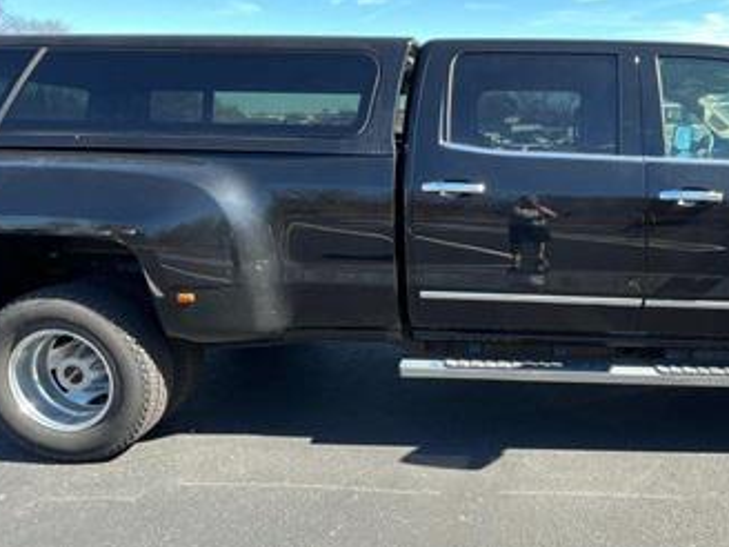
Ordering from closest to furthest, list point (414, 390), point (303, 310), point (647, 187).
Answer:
1. point (647, 187)
2. point (303, 310)
3. point (414, 390)

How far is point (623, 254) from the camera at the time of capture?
306 centimetres

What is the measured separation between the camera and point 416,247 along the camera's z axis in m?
3.29

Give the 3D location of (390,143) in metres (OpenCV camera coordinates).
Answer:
(0.14, -0.64, 3.28)

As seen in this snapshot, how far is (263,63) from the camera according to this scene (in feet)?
11.6

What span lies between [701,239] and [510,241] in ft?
3.05

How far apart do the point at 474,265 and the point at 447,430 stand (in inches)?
39.8

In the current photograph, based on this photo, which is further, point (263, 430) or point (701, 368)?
point (263, 430)

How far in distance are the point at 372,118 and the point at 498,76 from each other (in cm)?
68

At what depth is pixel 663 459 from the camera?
10.5ft

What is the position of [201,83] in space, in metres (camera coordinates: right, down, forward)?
(-0.81, -0.98, 3.63)

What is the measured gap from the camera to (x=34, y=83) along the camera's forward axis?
376 cm

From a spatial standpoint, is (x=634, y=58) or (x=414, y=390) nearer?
(x=634, y=58)

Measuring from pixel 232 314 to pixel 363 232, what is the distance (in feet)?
2.56

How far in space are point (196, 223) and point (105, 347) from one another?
84 cm

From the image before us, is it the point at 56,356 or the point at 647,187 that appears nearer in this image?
the point at 647,187

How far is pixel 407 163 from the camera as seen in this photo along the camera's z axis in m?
3.27

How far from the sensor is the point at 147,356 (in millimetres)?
3714

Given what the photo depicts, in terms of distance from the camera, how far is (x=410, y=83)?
11.2 ft

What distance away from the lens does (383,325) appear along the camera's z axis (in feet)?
11.4

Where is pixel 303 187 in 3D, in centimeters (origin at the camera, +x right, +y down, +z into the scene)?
(-28, -42, 336)

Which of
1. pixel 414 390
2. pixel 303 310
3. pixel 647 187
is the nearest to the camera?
pixel 647 187

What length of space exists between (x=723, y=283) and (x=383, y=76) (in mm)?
1987
